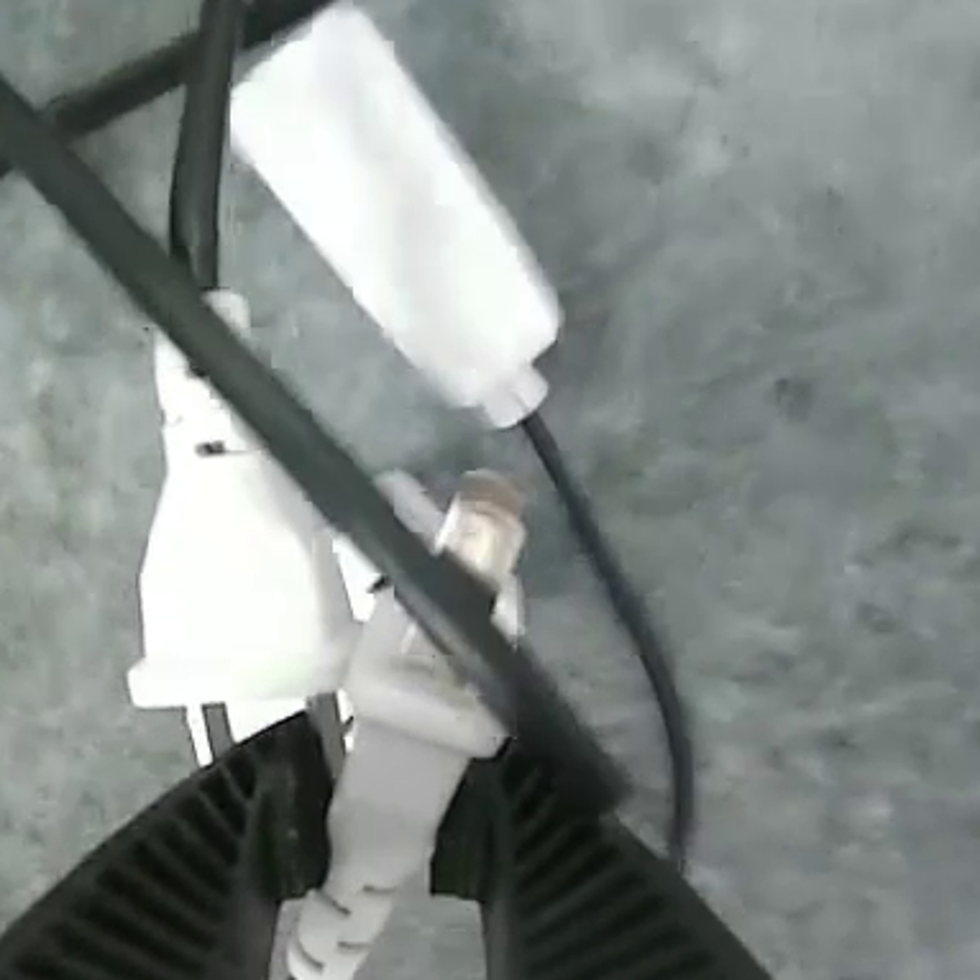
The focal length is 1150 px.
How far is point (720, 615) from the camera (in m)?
0.193
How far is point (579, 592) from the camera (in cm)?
19.1
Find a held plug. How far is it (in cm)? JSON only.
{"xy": [405, 758], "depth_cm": 11.7}
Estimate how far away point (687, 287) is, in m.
0.176
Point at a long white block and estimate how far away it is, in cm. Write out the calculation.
Position in the image: (387, 203)
Opposite edges: (341, 280), (476, 170)
Span in pixels = √((476 − 341)² + (280 − 170)²) = 174 px
True span ≈ 2.3 cm
Depth = focal length × true span ÷ span in pixels = 1150 × 2.3 ÷ 174 = 15.2 cm
